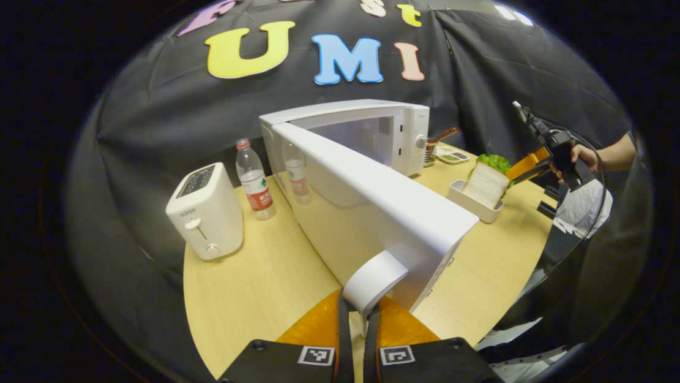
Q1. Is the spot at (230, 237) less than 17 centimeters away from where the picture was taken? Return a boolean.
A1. false

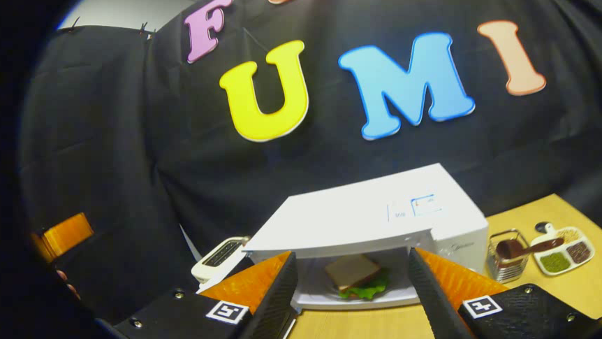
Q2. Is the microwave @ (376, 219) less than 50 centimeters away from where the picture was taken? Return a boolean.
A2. true

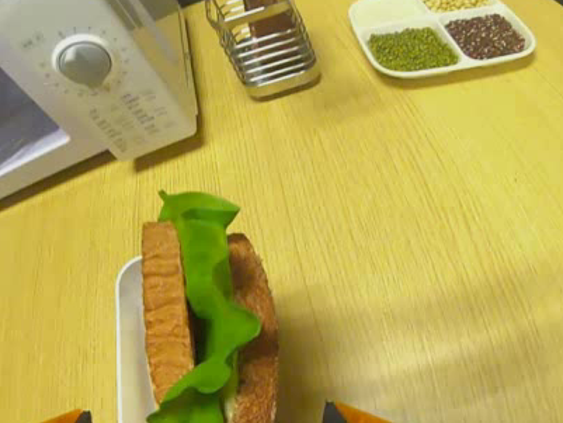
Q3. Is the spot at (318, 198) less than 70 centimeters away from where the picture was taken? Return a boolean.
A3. true

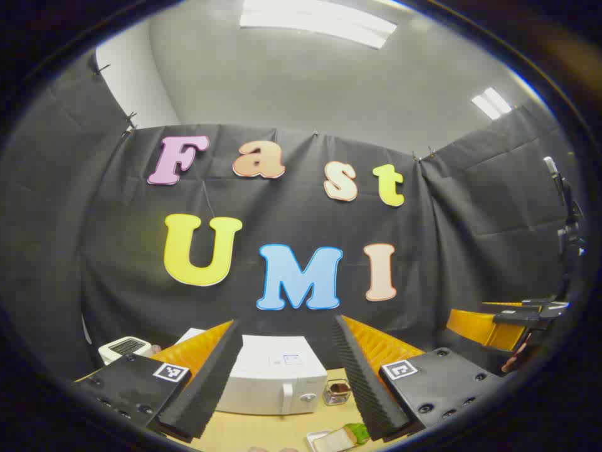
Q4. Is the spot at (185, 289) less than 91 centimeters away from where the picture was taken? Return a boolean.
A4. true

